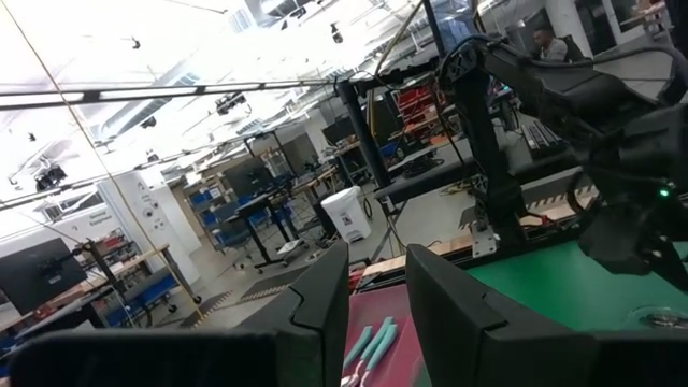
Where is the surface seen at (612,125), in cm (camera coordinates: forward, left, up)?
(36.4, -28.0, 7.6)

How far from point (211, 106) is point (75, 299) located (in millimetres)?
3338

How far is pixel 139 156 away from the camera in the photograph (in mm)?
5112

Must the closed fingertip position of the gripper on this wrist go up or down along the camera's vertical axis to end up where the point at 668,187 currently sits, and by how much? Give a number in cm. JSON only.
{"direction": "up", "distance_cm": 2.8}

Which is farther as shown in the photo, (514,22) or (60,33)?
(514,22)

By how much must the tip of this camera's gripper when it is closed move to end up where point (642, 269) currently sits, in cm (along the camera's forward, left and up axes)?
(24.4, -29.3, -5.5)

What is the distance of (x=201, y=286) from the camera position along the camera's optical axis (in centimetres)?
524.3

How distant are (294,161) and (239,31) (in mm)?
2076

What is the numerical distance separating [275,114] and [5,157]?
337.5 centimetres

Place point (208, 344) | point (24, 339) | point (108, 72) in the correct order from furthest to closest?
point (108, 72)
point (24, 339)
point (208, 344)

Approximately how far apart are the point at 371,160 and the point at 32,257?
2751mm

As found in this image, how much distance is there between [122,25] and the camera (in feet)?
10.829

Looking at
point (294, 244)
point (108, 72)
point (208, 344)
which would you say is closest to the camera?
point (208, 344)

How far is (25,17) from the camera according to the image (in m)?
2.731

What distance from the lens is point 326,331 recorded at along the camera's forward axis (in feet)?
0.199

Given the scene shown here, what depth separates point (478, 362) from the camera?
61mm

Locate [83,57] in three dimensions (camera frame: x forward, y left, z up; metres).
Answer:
(3.367, 2.578, 1.362)

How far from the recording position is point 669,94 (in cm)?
55.5

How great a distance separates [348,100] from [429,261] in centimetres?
116.1

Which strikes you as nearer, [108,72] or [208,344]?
[208,344]

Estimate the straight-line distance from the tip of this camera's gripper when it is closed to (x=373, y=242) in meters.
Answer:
3.772

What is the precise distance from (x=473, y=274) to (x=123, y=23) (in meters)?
3.955

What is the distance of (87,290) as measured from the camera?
2.900 m

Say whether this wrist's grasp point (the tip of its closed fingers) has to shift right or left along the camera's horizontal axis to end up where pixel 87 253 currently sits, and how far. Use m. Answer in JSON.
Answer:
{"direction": "left", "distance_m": 2.256}

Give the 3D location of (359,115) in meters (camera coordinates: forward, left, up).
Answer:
(1.204, -0.043, 0.281)

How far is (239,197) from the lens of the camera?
4.566 m
